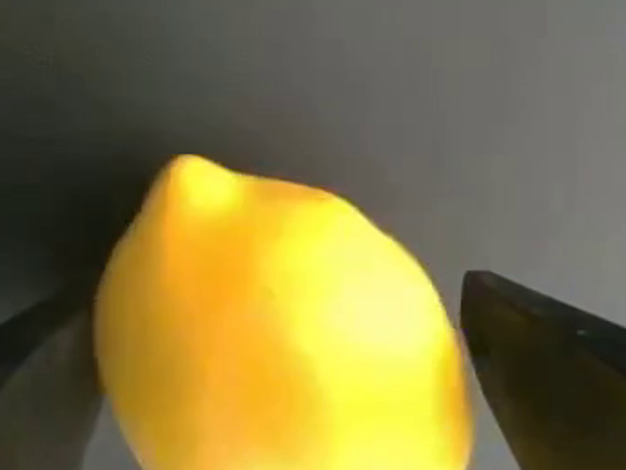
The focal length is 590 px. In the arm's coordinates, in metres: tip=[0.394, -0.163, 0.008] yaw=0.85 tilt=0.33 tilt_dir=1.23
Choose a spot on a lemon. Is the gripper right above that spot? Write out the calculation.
Lemon: at (274, 340)
Where the gripper would land: (290, 293)
Gap right in the image ~ -0.015 m
Gap up in the image ~ 0.008 m, after correcting for the viewing angle (in raw pixels, the point is below the landing spot)
Image right, in the arm's axes = (cos(yaw), sin(yaw)) = (cos(0.85), sin(0.85)) = (0.660, 0.751)
Image up, in the arm's axes = (-sin(yaw), cos(yaw)) = (-0.751, 0.660)
Move = gap right * image right + gap up * image up = -0.015 * (0.660, 0.751) + 0.008 * (-0.751, 0.660) = (-0.016, -0.006) m
Goal = tip + move = (0.394, -0.163) + (-0.016, -0.006) = (0.378, -0.169) m
Distance to move = sqrt((-0.016)**2 + (-0.006)**2) = 0.017 m
Lined up (within 0.02 m)? 0.017 < 0.02, so yes
